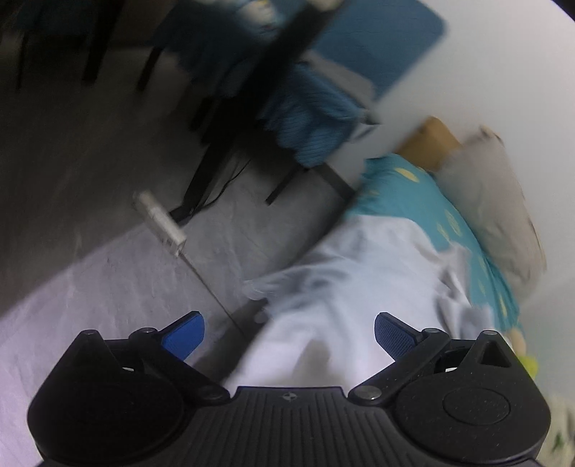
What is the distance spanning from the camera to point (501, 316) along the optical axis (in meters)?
0.617

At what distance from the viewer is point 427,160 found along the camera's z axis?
0.810 metres

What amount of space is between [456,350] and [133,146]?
2.826 ft

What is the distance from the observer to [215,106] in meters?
0.788

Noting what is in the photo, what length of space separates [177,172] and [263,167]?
330 millimetres

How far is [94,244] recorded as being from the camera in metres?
0.471

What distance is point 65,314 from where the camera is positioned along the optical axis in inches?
14.46

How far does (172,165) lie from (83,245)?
1.214 feet

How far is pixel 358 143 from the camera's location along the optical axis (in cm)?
102.7

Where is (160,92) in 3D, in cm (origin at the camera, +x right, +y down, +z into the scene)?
(-51.9, -63.7, 84.3)

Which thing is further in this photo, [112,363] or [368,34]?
[368,34]

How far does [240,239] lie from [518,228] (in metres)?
0.962

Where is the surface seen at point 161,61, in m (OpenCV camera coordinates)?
(-0.596, -0.879, 0.904)

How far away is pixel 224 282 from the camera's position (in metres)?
0.628

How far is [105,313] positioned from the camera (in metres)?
0.421

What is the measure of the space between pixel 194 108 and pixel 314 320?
39.60 inches

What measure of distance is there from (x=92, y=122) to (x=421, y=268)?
0.950 m

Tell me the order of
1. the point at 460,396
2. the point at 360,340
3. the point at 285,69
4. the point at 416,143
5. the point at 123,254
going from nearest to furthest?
the point at 460,396
the point at 360,340
the point at 285,69
the point at 123,254
the point at 416,143

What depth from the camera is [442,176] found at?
783 millimetres

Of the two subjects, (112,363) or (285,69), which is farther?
(285,69)

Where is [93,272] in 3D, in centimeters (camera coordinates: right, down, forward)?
(-40.6, 4.3, 44.3)

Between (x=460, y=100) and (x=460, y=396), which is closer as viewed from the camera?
(x=460, y=396)

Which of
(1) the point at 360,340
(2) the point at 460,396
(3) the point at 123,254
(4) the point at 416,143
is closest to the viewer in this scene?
(2) the point at 460,396
